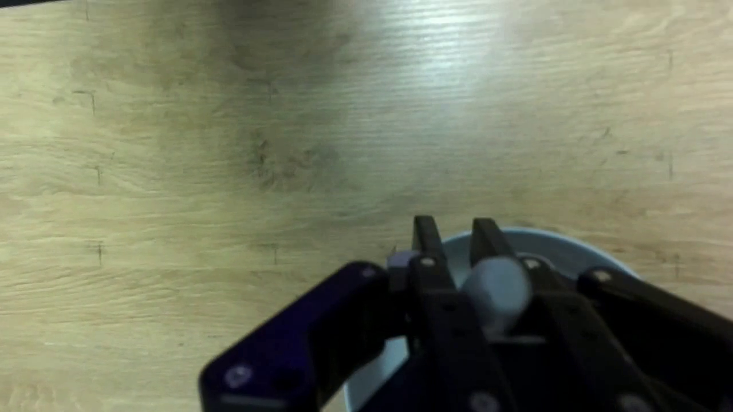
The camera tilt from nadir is 13°.
